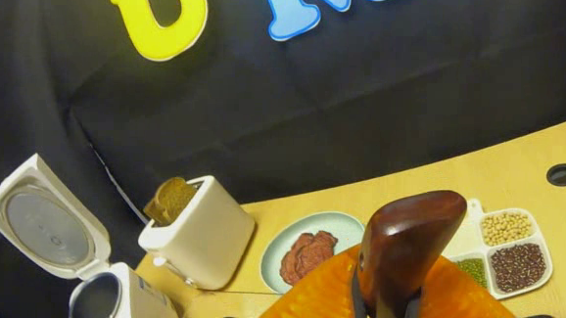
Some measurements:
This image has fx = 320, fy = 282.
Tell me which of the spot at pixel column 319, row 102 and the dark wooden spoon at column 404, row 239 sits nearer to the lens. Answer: the dark wooden spoon at column 404, row 239
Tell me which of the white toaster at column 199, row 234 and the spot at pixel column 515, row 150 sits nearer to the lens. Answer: the spot at pixel column 515, row 150
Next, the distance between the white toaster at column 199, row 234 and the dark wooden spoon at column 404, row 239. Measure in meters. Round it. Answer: 0.52m
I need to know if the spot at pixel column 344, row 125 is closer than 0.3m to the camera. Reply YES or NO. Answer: NO
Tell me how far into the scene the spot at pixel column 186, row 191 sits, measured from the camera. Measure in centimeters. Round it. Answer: 58cm
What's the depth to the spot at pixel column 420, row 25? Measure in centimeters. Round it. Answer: 45cm
